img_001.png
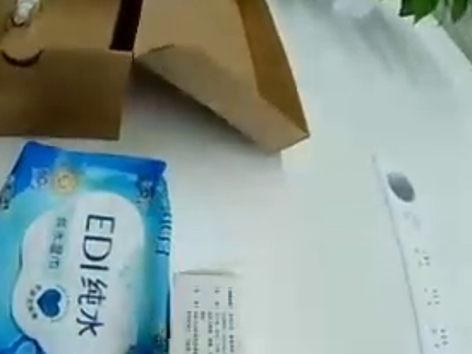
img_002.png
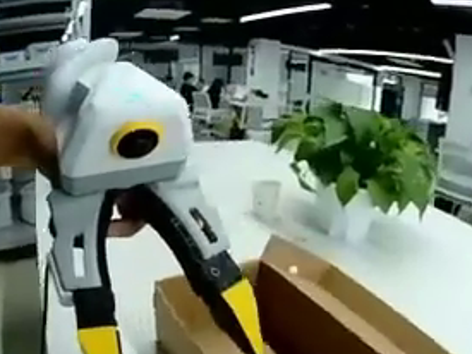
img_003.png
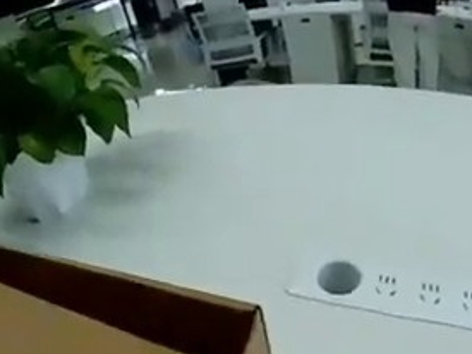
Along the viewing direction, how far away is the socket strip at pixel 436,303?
Around 10.6 inches
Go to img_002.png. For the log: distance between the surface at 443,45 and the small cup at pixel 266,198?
Around 220.4 inches
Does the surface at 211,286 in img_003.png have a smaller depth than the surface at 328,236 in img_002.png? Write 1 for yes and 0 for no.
1
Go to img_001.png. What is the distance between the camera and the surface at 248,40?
Around 16.8 inches
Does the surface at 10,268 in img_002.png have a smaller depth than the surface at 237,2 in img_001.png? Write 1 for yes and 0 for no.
0
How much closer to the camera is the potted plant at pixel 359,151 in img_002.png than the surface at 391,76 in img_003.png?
71.3 inches
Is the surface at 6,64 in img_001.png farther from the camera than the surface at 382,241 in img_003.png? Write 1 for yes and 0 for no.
0
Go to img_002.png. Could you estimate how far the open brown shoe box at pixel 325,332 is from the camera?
Around 14.5 inches
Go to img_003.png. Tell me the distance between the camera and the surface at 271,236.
Around 15.3 inches
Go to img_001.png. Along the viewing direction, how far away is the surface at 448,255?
Around 14.2 inches
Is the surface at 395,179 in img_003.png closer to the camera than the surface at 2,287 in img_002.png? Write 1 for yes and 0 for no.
1
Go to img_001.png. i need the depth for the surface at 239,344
Around 4.7 inches
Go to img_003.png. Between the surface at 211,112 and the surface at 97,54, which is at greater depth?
The surface at 211,112
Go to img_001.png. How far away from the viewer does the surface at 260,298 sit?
Around 10.0 inches
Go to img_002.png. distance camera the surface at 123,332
Around 17.1 inches
